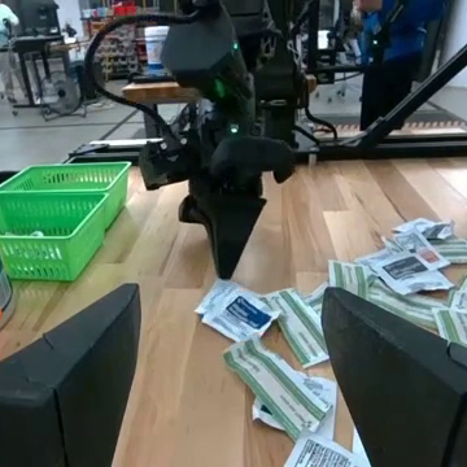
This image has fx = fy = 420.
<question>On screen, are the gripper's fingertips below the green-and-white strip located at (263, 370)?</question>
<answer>no</answer>
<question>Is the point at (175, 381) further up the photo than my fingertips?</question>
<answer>no</answer>
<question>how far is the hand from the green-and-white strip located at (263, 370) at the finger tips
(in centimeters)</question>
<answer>approx 21.2 cm</answer>
